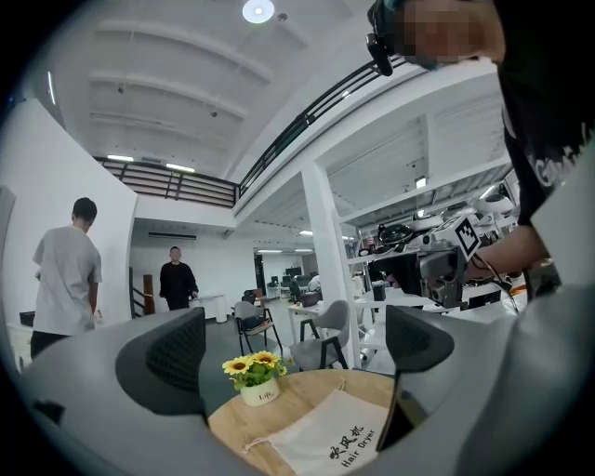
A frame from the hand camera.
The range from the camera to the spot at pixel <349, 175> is 2280 millimeters.
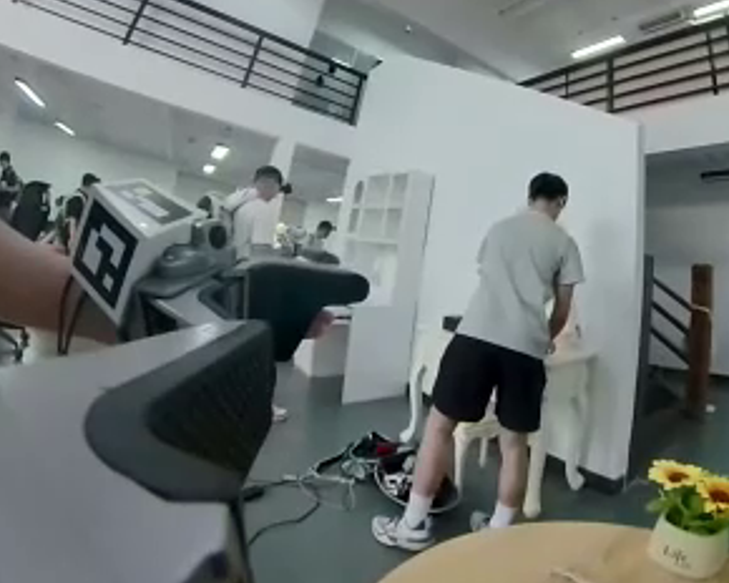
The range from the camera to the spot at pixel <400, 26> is 5591 millimeters.
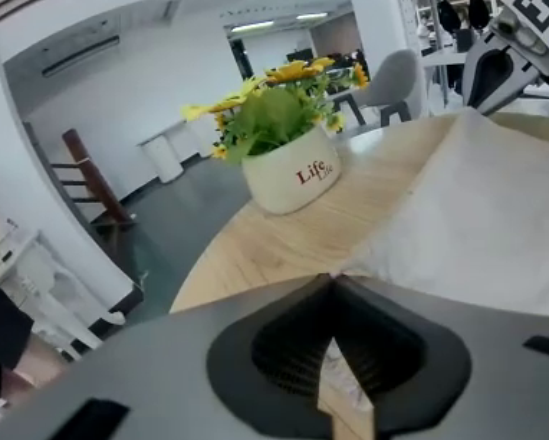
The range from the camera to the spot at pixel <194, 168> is 3512 millimeters.
